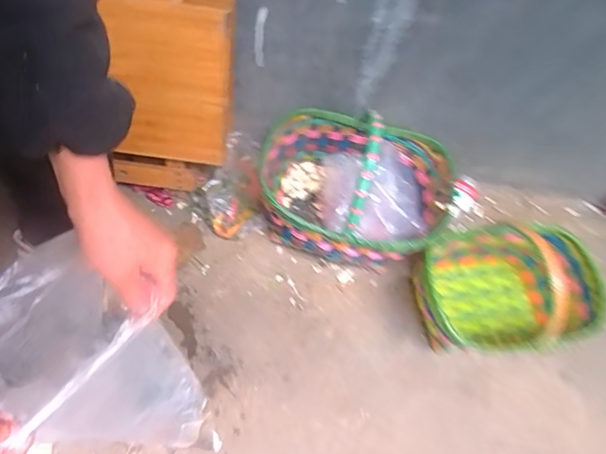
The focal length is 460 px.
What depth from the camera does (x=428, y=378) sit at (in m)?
0.99

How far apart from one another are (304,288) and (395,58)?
1.698 feet

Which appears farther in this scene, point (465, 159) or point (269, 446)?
point (465, 159)

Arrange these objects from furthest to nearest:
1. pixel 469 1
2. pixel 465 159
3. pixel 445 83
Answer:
1. pixel 465 159
2. pixel 445 83
3. pixel 469 1

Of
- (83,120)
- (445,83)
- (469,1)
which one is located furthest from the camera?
(445,83)

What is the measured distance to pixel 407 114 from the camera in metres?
1.06

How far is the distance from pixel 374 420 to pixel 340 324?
0.20 m

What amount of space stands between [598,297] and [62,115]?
96.4cm

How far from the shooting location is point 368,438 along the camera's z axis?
3.052ft

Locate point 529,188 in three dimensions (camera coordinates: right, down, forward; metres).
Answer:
(0.555, -0.095, 1.191)

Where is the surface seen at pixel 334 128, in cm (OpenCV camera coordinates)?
(7.0, -22.2, 105.4)

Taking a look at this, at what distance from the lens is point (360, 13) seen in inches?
32.09

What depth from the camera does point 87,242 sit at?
0.35 m

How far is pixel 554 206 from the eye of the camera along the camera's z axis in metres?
1.21

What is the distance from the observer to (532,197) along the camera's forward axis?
3.982 ft

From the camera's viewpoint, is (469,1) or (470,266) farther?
(470,266)

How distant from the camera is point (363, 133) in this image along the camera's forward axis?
1042mm

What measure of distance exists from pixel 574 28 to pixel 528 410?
28.35 inches

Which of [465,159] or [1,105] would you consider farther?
[465,159]

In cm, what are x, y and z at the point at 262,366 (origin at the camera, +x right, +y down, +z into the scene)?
(-8.5, 29.1, 96.3)

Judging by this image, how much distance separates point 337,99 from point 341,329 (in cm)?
49.6

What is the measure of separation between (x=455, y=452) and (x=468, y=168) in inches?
25.33

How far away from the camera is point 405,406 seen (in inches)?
38.00
